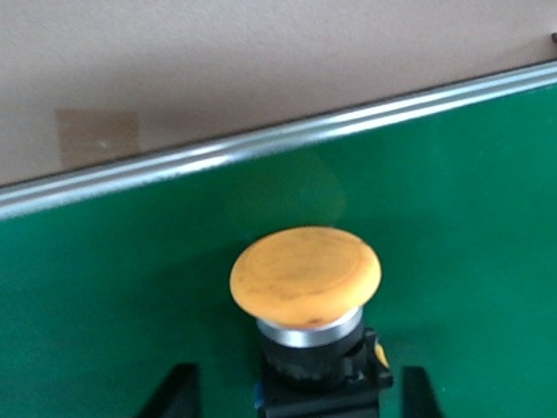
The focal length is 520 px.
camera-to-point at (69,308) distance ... 14.9 centimetres
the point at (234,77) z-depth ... 19.9 centimetres
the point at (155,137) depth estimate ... 20.4 centimetres
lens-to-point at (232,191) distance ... 14.1 centimetres
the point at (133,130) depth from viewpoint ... 20.3 centimetres
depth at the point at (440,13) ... 19.6 centimetres
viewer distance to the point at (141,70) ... 19.5 centimetres
